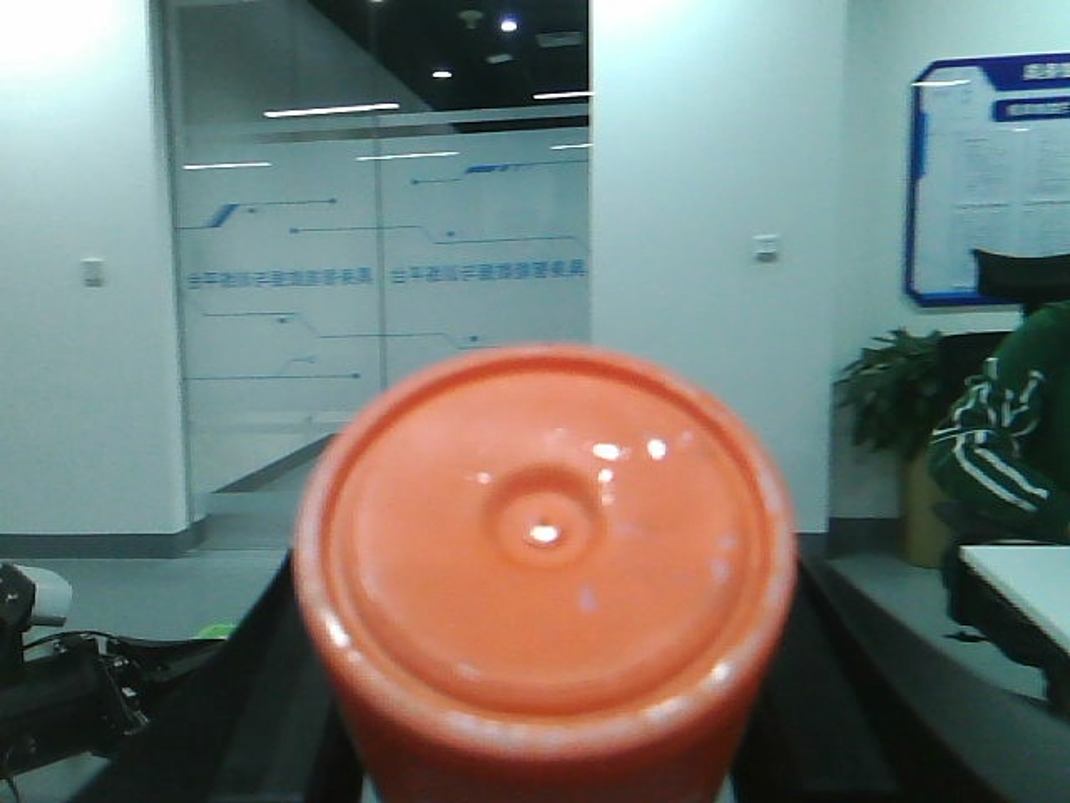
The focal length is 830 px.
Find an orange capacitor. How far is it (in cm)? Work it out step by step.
Position in the image: (544, 554)
Edge pixels: (295, 573), (794, 573)
Span in the image = 794 - 295 = 499 px
True span ≈ 5.0 cm
Distance = focal length * true span / span in the image = 830 * 5.0 / 499 = 8.3 cm
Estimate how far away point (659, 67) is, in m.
3.086
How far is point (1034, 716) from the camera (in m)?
0.074
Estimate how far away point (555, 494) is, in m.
0.088
